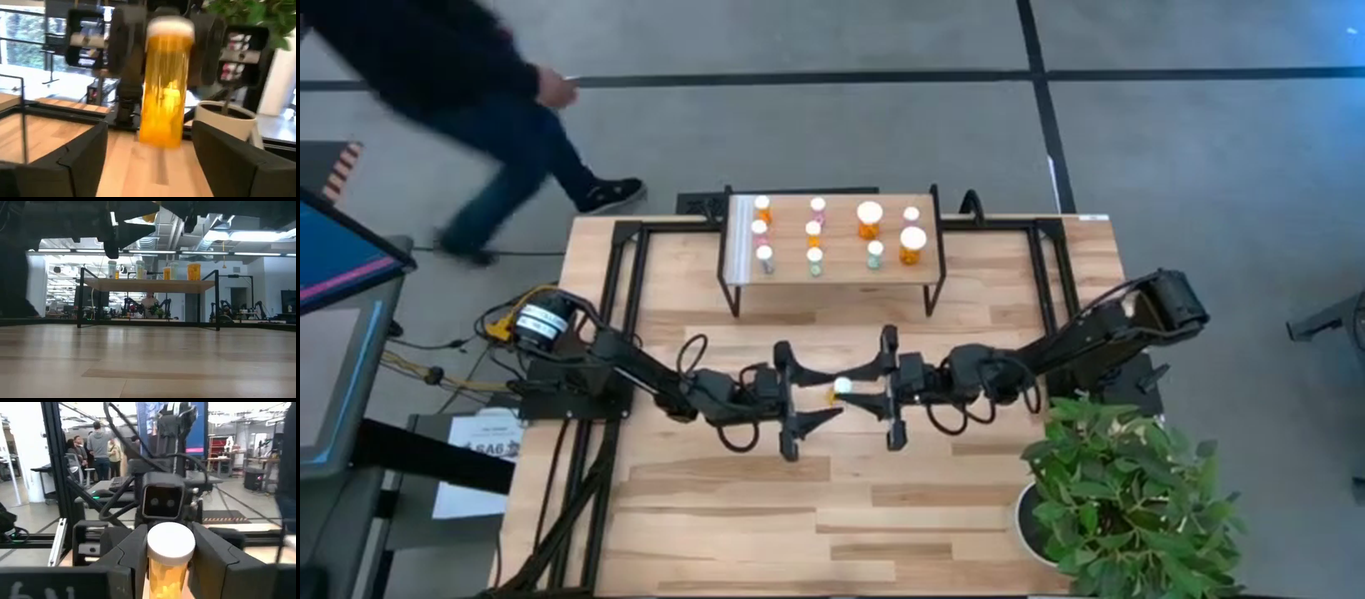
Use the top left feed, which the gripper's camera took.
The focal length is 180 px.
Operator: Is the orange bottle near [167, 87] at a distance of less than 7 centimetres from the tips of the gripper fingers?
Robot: Yes
